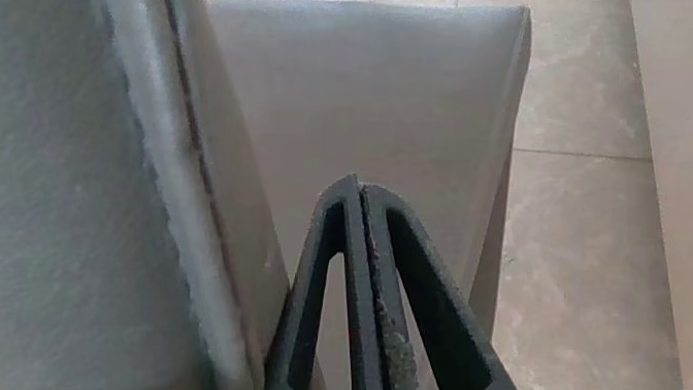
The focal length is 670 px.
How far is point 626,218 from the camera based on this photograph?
101.7cm

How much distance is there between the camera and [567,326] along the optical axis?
0.894m

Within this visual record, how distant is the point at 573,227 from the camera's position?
1.015 meters

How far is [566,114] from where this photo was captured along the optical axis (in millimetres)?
1206

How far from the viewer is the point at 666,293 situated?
0.916m

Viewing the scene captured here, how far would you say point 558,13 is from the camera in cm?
144.1

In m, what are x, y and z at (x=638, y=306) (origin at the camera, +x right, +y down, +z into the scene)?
(0.392, 0.151, 0.903)

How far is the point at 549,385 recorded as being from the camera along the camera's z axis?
834mm

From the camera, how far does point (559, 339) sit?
88.0cm

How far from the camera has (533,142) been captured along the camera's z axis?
116.1 cm
